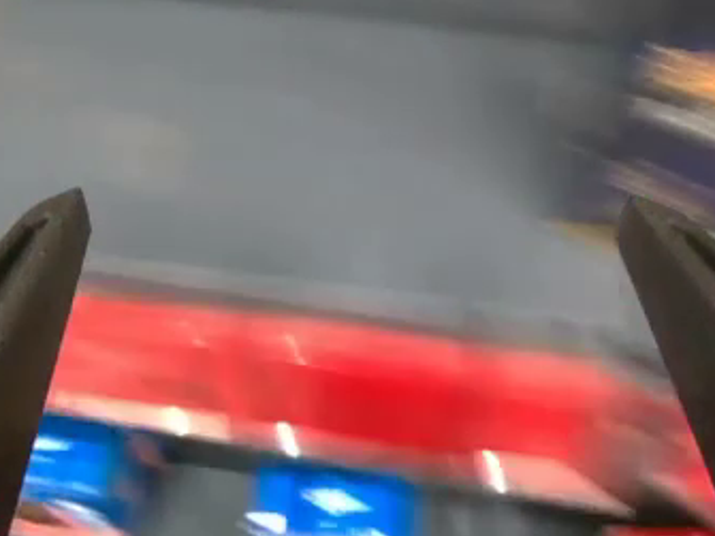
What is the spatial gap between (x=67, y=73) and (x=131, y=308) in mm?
101

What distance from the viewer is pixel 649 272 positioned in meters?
0.116

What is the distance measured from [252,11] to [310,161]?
0.082m

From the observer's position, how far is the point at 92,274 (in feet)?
0.655

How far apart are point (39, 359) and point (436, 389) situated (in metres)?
0.131

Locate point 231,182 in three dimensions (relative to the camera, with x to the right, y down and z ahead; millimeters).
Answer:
(-41, -27, 220)

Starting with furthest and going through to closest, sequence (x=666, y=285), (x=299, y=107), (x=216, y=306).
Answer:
(x=299, y=107) → (x=216, y=306) → (x=666, y=285)

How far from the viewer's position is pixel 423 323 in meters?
0.198

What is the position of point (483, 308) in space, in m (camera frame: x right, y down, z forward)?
(0.035, 0.011, 0.200)

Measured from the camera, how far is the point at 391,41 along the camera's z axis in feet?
0.857

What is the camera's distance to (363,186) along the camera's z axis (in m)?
0.221

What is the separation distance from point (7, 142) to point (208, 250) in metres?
0.084

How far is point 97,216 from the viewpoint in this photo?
0.209 meters

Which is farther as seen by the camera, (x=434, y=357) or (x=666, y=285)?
(x=434, y=357)

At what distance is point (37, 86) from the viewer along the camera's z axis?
9.41 inches

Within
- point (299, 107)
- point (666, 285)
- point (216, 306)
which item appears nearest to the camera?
point (666, 285)

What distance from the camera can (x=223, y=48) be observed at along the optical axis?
0.255m

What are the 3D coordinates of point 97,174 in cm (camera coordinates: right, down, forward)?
(-8.4, -3.0, 21.8)

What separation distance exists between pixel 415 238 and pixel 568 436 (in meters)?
0.075

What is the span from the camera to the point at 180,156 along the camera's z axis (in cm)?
22.4

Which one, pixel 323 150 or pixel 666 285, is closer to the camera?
pixel 666 285

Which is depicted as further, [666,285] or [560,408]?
[560,408]
